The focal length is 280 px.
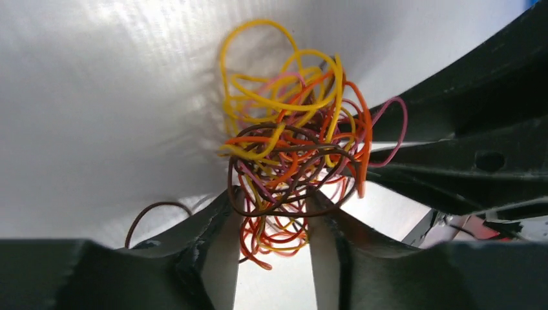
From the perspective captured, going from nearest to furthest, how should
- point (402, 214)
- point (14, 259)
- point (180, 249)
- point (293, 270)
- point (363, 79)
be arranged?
point (14, 259) → point (180, 249) → point (363, 79) → point (293, 270) → point (402, 214)

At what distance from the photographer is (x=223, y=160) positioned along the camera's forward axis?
152mm

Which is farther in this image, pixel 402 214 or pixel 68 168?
pixel 402 214

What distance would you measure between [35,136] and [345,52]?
16.1cm

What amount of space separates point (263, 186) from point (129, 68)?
0.071m

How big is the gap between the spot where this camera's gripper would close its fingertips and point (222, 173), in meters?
0.030

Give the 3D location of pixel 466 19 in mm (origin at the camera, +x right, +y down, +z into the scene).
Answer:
(181, -130, 262)

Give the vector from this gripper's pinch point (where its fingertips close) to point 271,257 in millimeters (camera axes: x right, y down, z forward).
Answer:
(-3, 63, 75)

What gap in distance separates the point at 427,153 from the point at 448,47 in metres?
0.197

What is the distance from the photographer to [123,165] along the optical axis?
0.388ft

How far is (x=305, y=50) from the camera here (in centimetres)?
15.5

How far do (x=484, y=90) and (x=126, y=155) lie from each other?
156mm

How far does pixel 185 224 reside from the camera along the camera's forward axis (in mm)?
88

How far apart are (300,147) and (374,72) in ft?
0.395

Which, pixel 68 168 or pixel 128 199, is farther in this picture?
pixel 128 199

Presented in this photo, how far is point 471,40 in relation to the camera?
0.955 ft

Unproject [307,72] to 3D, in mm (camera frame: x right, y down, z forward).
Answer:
(18, -48, 160)

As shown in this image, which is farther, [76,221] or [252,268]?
[252,268]

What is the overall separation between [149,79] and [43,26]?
0.034 m

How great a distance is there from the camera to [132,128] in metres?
0.114

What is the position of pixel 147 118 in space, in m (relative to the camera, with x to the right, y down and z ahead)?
(-0.054, -0.016, 0.116)

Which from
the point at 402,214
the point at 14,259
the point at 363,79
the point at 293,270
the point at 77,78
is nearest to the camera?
the point at 14,259

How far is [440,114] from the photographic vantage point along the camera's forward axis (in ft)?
0.465

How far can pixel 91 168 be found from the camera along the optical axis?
0.111 m

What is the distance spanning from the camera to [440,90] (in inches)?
5.10

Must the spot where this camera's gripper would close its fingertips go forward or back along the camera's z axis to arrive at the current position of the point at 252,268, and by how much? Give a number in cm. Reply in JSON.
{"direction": "forward", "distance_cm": 6.6}

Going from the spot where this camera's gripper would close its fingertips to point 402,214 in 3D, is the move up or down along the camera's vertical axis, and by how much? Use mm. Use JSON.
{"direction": "down", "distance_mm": 66}
